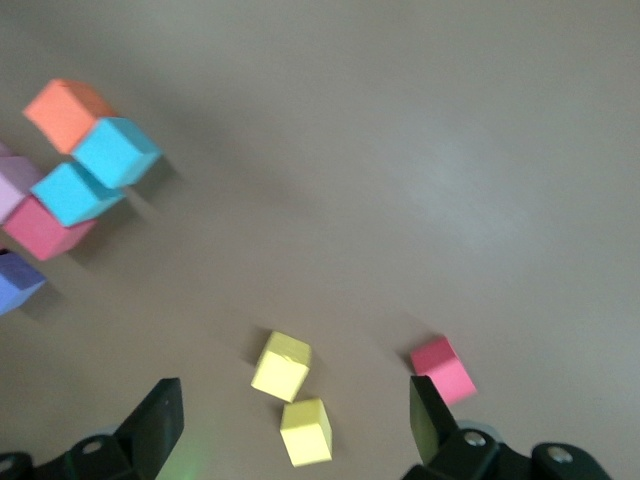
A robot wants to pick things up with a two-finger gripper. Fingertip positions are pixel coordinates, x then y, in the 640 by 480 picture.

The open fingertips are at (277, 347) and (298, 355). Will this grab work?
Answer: No

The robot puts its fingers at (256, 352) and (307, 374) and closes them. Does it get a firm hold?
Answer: Yes

